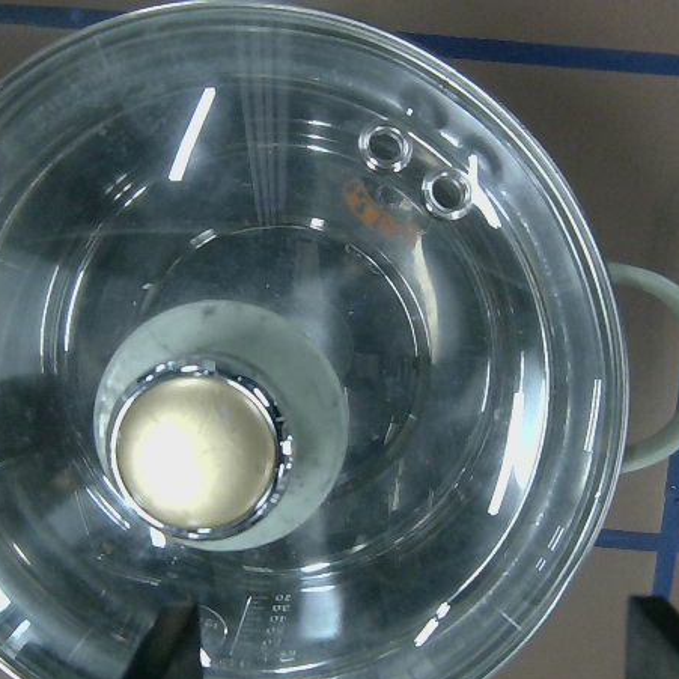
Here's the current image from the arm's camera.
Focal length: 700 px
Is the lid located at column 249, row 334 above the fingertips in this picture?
Yes.
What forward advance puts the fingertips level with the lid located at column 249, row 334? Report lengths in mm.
That'd be 36 mm.
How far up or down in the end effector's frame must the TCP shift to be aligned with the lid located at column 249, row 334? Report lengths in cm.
Move the gripper 6.1 cm up.
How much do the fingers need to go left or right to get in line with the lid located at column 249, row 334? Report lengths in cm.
Just about 4.1 cm left.
